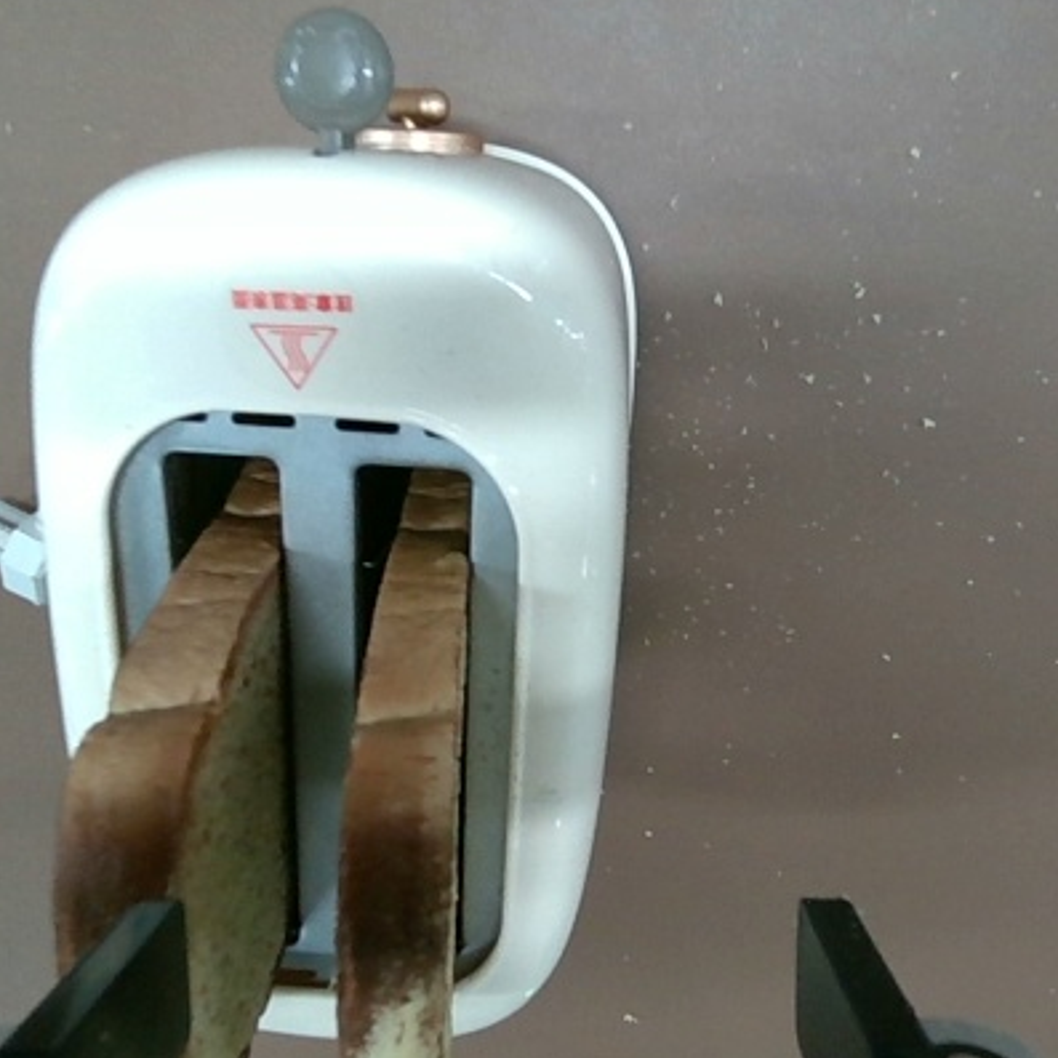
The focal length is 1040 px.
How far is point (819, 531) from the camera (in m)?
0.385
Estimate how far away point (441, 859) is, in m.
0.165
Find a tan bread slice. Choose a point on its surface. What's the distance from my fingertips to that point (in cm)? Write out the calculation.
Where the fingertips would meet: at (495, 921), depth ≈ 16.4 cm
Tan bread slice: at (406, 747), depth ≈ 17.3 cm
Forward = object depth - fingertip depth = 17.3 - 16.4 = 0.9 cm
Right of the fingertips ≈ -1.5 cm
Down from the fingertips ≈ -2.6 cm
Total distance = √(forward² + right² + down²) = √(0.9² + (-1.5)² + (-2.6)²) = 3.1 cm
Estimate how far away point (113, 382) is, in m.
0.209
